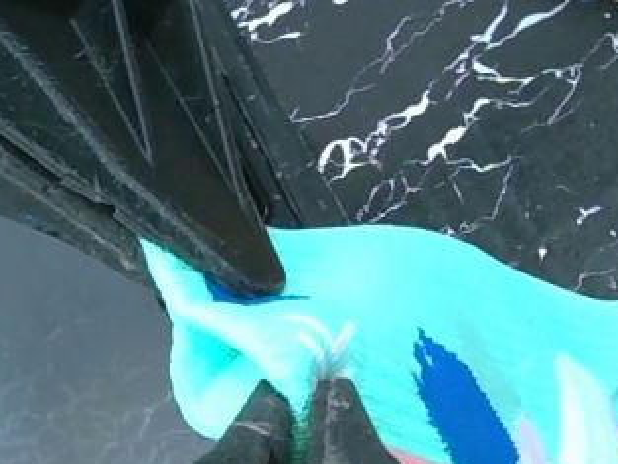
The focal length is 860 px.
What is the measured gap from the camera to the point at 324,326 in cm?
16.6

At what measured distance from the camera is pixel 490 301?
0.215 meters

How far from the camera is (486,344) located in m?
0.202

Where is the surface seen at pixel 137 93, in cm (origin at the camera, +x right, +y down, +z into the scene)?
(-3.6, -2.9, 18.3)

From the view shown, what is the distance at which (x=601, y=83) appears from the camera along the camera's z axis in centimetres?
52.0

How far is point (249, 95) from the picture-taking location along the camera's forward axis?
0.653 m

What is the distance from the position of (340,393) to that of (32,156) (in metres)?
0.082

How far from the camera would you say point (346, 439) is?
0.349ft

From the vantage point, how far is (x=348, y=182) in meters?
0.588

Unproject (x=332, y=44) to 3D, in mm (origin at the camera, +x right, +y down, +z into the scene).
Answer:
(18, -132, 615)

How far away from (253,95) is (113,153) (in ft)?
1.603

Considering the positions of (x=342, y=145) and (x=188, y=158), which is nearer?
(x=188, y=158)

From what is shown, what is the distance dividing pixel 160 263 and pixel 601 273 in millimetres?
380

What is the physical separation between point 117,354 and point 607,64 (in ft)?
1.311

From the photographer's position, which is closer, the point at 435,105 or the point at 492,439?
the point at 492,439

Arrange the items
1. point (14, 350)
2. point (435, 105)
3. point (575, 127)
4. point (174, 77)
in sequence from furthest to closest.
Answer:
point (14, 350) → point (435, 105) → point (575, 127) → point (174, 77)

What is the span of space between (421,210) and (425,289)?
36.3 cm

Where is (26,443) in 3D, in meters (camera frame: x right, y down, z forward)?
(-0.221, 0.166, 0.671)

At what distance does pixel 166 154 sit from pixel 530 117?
396mm

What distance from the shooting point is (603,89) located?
1.702ft

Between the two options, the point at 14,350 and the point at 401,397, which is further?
the point at 14,350

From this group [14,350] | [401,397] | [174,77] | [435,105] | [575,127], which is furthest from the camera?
[14,350]

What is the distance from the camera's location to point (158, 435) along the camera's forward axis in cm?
61.5
